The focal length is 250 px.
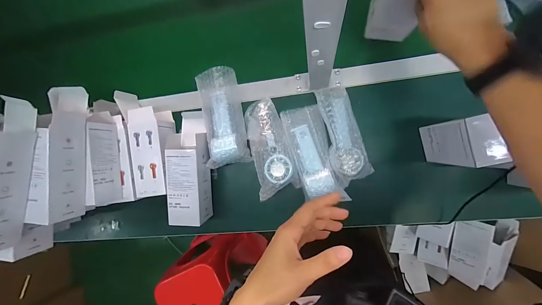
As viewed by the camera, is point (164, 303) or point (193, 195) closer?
point (193, 195)

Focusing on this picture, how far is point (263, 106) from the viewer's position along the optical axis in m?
0.536

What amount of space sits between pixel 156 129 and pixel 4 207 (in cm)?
26.3

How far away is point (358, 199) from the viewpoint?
1.987ft

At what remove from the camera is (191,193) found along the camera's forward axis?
52.5 centimetres

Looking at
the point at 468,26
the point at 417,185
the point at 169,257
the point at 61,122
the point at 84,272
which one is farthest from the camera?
the point at 169,257

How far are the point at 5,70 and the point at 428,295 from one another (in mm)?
1283

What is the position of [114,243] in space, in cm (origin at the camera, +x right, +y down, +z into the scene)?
(-91.9, 53.3, 148.8)

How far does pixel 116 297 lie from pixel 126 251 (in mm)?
259

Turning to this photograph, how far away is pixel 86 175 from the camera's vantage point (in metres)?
0.488

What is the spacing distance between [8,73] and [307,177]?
2.416 feet

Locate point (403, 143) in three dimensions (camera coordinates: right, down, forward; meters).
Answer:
(0.289, -0.020, 0.553)

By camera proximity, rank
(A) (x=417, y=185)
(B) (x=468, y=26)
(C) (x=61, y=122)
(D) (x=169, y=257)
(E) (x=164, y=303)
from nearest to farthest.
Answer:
(B) (x=468, y=26) → (C) (x=61, y=122) → (A) (x=417, y=185) → (E) (x=164, y=303) → (D) (x=169, y=257)

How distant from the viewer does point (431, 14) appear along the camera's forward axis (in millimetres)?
293

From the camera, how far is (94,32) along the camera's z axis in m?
0.694

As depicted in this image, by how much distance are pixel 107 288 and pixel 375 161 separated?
1.651m

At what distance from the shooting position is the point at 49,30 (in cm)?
64.0

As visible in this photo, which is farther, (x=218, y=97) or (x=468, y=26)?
(x=218, y=97)

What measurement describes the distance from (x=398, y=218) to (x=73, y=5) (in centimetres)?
95.0

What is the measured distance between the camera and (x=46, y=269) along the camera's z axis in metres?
1.240

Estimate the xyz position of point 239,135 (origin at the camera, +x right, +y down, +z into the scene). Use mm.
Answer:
(-67, -35, 538)

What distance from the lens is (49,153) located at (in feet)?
1.378
